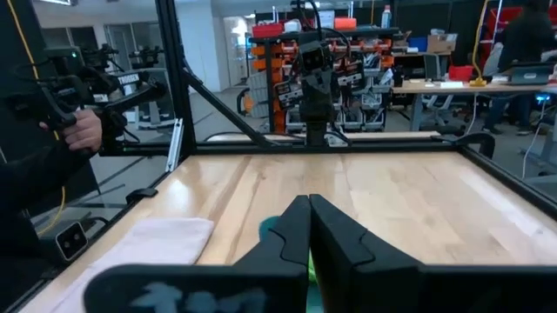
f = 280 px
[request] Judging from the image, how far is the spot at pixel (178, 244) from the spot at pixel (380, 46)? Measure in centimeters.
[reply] It comes to 208.4 centimeters.
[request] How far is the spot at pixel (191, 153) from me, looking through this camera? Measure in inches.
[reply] Approximately 31.5 inches.
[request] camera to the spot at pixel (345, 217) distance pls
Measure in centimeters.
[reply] Estimated at 8.2 centimeters.
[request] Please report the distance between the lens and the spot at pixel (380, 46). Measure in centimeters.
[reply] Maybe 204.4 centimeters.
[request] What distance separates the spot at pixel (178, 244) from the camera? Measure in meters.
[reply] Around 0.408 meters.
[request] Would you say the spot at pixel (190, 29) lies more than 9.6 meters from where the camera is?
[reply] Nope
